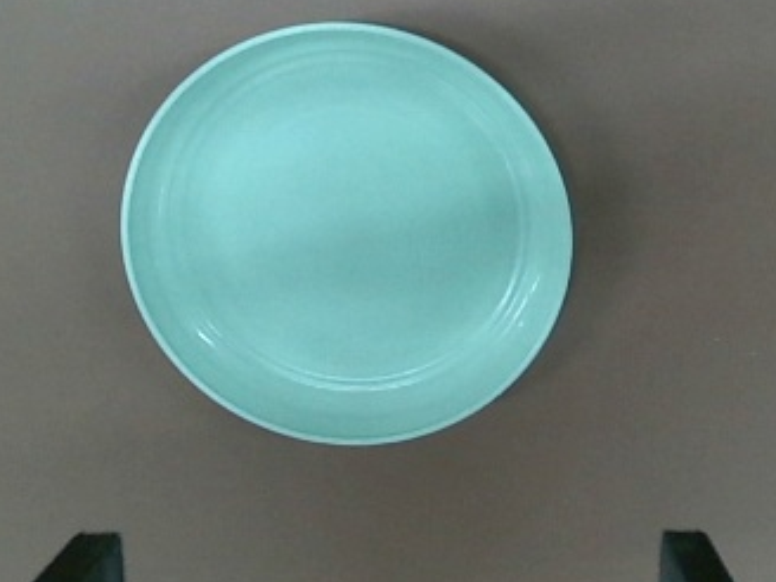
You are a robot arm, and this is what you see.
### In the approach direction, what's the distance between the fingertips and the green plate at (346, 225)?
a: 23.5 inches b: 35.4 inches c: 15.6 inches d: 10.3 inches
d

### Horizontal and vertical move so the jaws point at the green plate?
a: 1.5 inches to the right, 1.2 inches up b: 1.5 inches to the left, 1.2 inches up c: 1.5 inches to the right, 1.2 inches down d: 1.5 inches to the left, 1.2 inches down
b

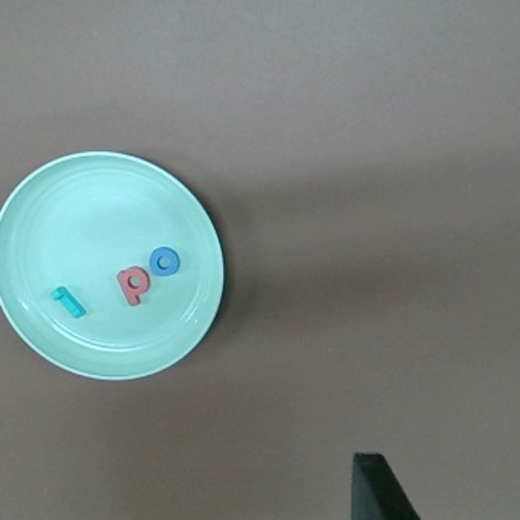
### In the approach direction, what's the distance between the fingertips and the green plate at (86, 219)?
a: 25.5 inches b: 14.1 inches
b

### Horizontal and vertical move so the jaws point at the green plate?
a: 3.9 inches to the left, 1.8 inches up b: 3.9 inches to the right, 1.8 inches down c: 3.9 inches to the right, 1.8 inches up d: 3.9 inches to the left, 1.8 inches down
a

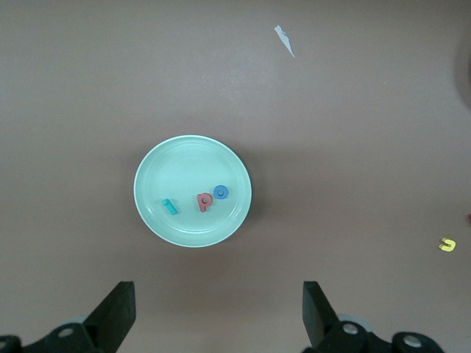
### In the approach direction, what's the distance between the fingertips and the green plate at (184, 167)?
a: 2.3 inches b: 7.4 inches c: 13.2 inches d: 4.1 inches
c

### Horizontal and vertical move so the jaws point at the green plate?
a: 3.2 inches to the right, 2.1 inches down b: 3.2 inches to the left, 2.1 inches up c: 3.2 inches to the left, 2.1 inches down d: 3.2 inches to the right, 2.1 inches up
b

